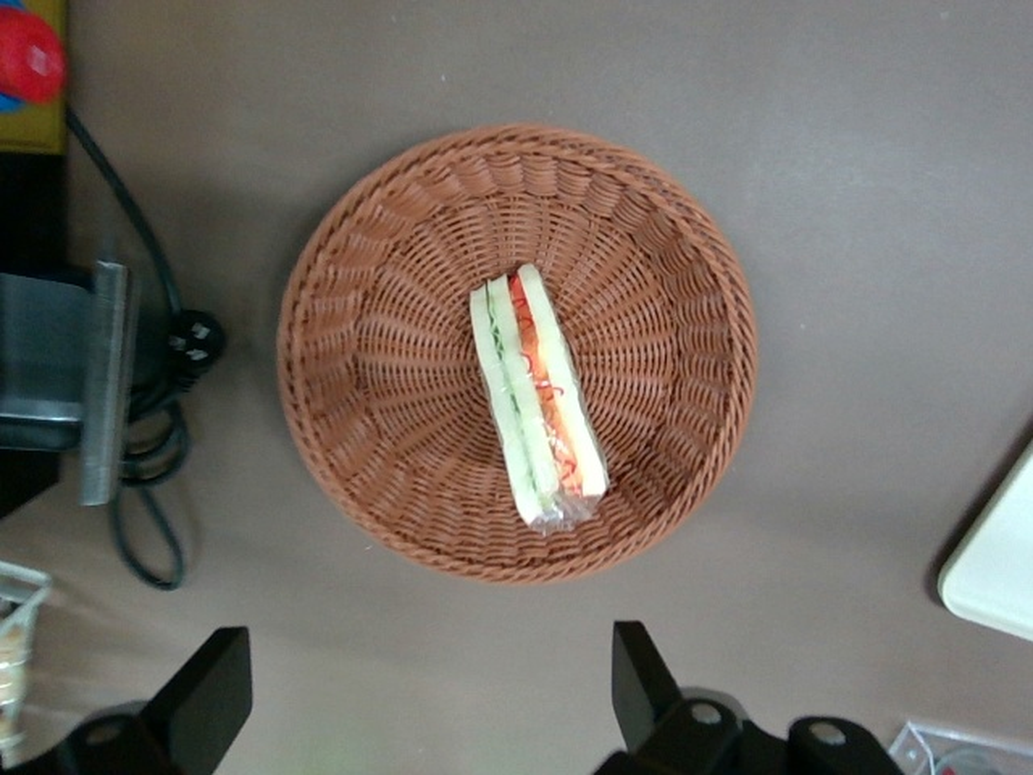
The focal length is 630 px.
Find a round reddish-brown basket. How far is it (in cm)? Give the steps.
Position in the image: (347, 339)
Edges: (278, 354), (756, 354)
Apparent span = 756 - 278 = 478 px
True span ≈ 28.7 cm
Distance = focal length * true span / apparent span = 630 * 28.7 / 478 = 37.8 cm
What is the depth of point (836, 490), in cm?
47.0
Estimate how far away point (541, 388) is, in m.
0.35
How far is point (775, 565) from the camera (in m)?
0.49
